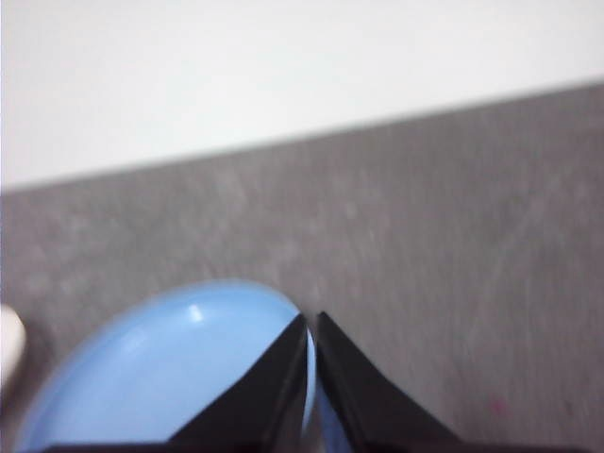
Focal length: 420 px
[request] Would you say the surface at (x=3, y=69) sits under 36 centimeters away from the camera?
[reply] No.
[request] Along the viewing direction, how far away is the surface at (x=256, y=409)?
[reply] 7.5 centimeters.
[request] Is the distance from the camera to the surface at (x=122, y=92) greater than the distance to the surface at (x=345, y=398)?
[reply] Yes.
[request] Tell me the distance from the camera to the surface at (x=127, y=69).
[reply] 70.6 centimeters.
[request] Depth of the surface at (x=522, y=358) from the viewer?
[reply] 27.4 centimeters.
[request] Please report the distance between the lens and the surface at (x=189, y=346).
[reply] 34.7 centimeters.
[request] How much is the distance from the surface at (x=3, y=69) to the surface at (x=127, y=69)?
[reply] 22.2 centimeters.
